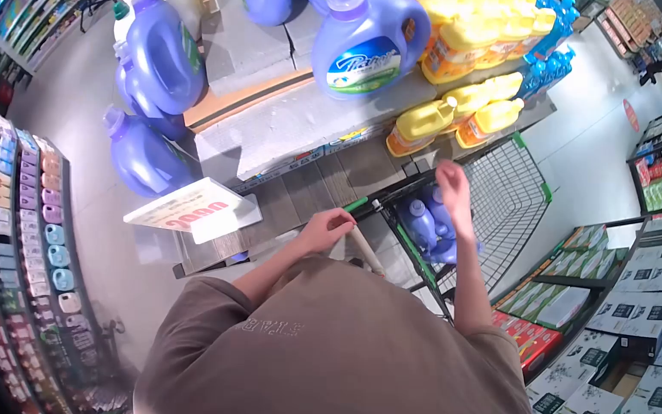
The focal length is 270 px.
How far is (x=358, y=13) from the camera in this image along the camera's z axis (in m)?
0.311

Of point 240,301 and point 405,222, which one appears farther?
point 405,222

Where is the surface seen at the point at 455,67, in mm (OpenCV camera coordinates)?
(270, -307, 479)

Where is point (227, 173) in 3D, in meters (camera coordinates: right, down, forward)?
(-0.219, -0.068, 0.526)

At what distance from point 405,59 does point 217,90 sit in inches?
15.82

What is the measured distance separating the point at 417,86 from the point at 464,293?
18.49 inches

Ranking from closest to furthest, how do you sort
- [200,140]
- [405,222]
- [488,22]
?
[488,22]
[200,140]
[405,222]

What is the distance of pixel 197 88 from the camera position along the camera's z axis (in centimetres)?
46.7

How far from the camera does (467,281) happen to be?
0.439 meters

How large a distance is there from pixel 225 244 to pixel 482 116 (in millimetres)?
769

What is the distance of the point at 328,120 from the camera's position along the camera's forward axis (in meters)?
0.534

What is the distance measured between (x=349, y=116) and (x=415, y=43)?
0.209 metres

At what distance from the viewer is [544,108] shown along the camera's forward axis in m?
0.768

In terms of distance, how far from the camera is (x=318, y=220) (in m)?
0.536

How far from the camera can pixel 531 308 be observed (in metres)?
1.049

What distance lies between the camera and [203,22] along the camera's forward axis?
497mm

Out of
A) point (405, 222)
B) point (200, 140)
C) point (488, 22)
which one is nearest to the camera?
point (488, 22)

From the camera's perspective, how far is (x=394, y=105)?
54.1 cm

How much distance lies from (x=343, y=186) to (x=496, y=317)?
4.126ft

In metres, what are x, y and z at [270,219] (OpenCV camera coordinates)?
(-0.166, 0.035, 0.711)

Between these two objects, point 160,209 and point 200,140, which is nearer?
point 160,209

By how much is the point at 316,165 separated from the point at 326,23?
1.418ft
